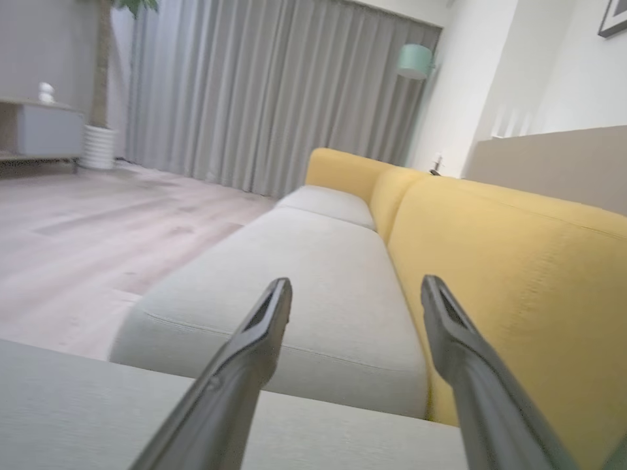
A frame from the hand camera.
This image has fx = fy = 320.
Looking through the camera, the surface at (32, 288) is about 1130 mm away.
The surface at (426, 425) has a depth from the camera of 386 mm.
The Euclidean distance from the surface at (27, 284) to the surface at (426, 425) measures 1336 mm.
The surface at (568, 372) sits 409 mm from the camera.
